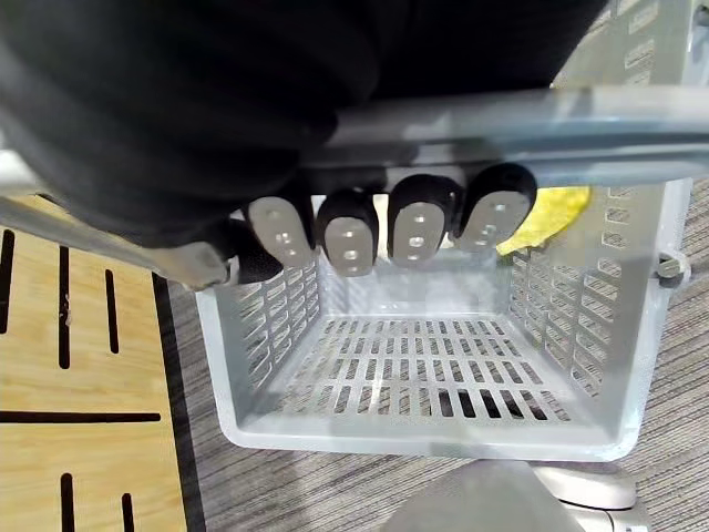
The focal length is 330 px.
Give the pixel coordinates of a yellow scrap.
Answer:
(554, 216)

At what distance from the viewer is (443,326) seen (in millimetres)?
386

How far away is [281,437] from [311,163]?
0.217 meters

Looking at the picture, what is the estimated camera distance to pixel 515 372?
284 mm

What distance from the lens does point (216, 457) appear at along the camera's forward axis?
2.398 ft

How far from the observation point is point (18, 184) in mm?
74

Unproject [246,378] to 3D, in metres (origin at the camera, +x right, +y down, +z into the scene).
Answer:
(-0.078, 0.079, 0.265)

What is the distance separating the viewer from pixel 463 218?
0.278 ft

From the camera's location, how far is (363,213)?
8.2cm

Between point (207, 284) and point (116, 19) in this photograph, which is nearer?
point (116, 19)

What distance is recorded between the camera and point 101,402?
2.035ft

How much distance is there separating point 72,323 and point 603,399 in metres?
0.782

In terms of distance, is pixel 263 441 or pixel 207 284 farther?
pixel 263 441

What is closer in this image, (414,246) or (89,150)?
(89,150)

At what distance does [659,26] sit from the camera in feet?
0.506

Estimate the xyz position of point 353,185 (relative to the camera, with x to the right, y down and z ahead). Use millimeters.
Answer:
(2, -23, 83)
